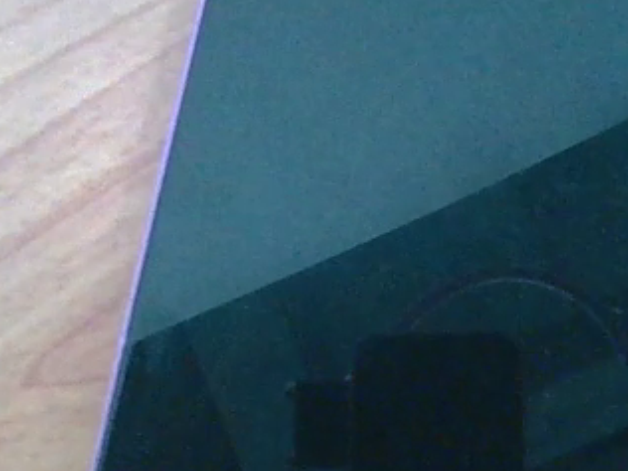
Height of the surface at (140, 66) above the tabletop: 0 cm
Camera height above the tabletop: 11 cm
